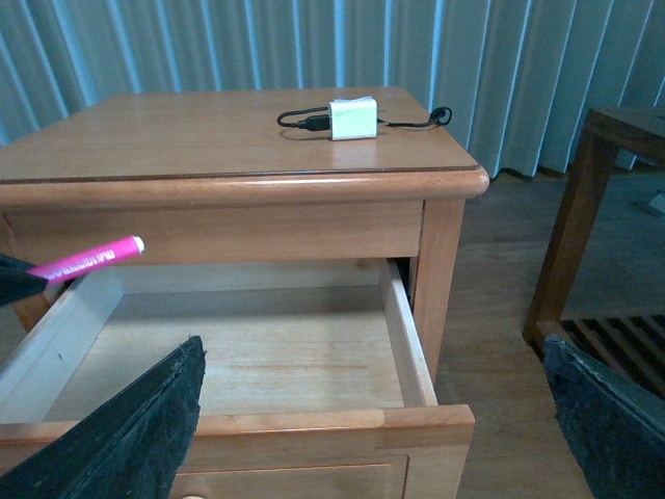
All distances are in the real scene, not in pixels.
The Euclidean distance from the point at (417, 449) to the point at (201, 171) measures 27.4 centimeters.
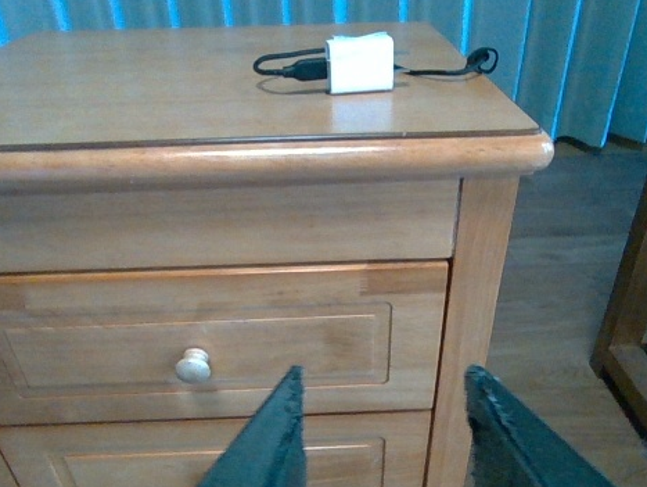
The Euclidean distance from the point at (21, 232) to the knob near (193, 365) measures 14.3 centimeters.
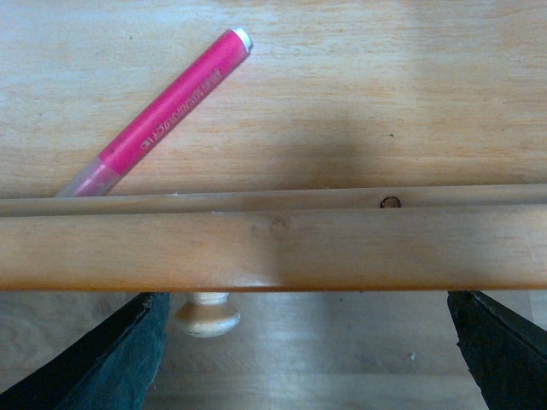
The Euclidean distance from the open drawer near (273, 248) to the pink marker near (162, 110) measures 10.8 centimeters.
